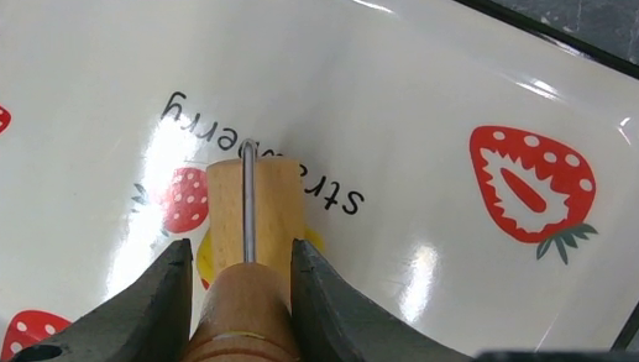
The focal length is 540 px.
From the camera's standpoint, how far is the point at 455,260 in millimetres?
256

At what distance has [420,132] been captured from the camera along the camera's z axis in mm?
256

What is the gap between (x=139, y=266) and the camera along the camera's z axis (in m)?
0.260

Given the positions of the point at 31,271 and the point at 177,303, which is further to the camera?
the point at 31,271

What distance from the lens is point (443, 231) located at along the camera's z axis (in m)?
0.256

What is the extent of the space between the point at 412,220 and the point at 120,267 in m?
0.146

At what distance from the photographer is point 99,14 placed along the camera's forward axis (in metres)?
0.258

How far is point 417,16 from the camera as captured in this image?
25.4 cm

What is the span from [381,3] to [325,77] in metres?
0.042

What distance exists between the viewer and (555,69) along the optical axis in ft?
0.819

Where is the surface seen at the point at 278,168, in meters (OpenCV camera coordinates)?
(-0.017, -0.005, 0.219)

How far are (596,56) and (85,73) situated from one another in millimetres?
235

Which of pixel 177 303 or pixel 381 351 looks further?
pixel 177 303

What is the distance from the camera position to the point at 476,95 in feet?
0.834

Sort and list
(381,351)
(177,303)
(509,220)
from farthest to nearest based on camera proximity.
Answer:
1. (509,220)
2. (177,303)
3. (381,351)

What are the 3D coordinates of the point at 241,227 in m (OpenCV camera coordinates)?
(-0.031, 0.018, 0.205)

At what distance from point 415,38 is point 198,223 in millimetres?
135

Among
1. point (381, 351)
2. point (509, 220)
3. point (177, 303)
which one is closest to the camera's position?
point (381, 351)

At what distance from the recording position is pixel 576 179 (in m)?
0.253

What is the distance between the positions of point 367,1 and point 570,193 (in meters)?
0.125

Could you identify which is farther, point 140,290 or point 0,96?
point 0,96

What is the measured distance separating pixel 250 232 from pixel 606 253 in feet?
0.523

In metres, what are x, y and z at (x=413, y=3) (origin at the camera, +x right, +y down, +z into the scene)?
(0.042, -0.081, 0.253)
